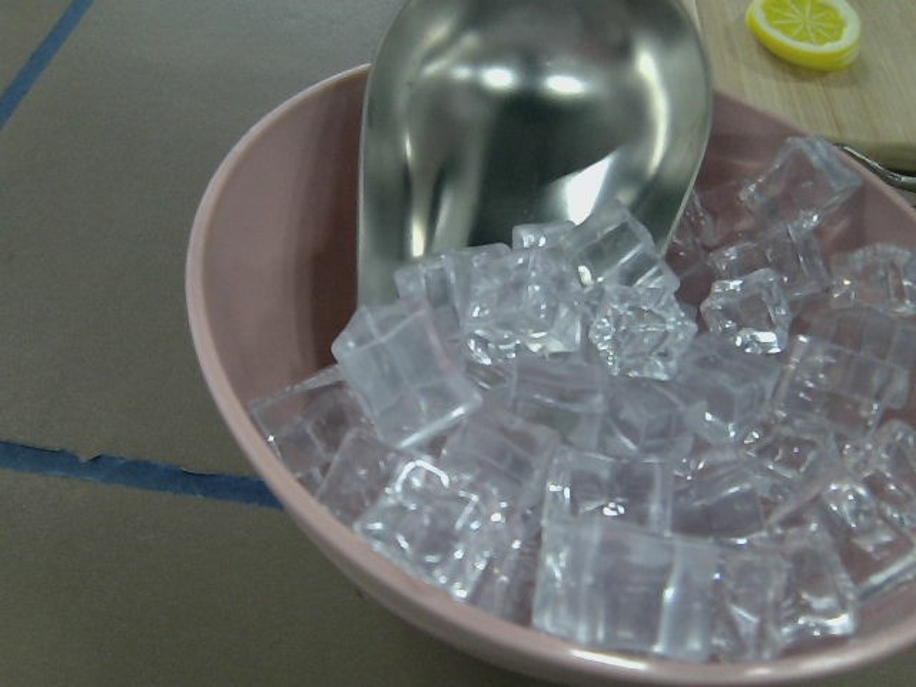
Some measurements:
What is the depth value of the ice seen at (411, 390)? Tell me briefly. 0.144 m from the camera.
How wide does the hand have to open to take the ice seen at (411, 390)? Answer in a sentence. My estimate is 0.021 m.
